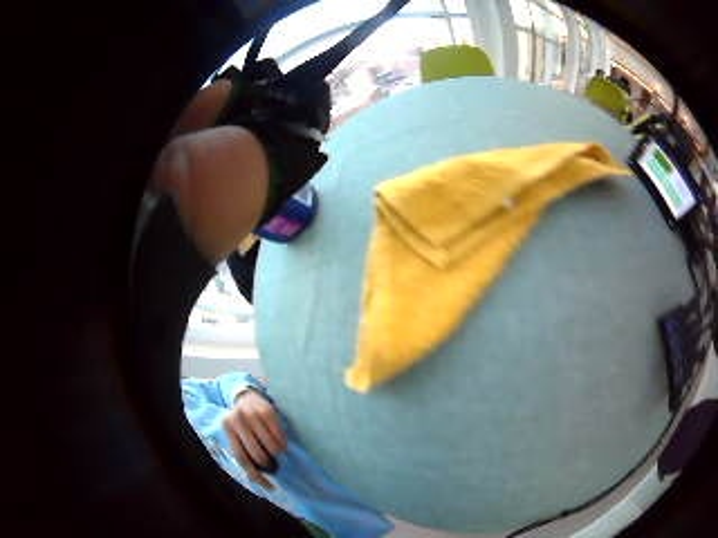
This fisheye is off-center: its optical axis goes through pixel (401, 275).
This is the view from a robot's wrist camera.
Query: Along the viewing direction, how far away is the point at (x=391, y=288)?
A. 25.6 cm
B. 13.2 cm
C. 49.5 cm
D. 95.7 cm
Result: B
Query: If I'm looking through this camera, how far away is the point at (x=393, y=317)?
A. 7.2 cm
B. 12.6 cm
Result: B
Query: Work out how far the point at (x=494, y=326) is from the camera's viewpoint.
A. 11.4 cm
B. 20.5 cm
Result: A
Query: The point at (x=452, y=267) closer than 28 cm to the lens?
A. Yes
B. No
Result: A
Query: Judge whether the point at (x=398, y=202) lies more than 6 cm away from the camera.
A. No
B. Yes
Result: B
